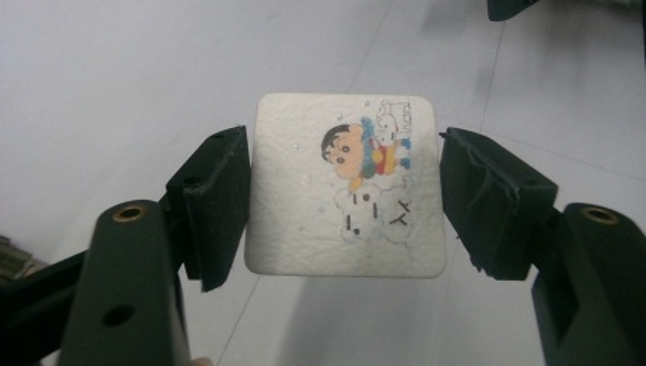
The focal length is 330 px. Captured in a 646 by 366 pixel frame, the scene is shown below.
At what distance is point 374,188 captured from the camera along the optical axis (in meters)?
0.091

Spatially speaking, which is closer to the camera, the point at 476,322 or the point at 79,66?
the point at 476,322

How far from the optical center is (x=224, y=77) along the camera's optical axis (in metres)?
0.234

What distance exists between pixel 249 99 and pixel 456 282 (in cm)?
16.9

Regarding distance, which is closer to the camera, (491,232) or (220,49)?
(491,232)

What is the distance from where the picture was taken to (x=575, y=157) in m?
0.209

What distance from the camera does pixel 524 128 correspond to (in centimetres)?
21.9

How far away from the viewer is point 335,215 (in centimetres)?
8.9

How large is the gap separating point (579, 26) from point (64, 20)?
415 mm

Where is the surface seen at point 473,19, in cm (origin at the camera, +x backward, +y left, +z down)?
(-27.2, -12.4, -13.6)

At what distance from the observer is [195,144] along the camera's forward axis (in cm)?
20.6

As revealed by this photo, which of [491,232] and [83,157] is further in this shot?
[83,157]

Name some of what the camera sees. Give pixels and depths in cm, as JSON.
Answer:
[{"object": "coaster", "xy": [346, 183], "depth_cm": 9.1}]

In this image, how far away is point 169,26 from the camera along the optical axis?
0.847ft

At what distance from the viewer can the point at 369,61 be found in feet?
0.803

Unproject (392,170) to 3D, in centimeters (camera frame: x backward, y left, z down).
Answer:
(-9.2, -1.9, -0.4)

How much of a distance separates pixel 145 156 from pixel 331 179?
0.512 ft

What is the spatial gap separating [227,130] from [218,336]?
109 mm
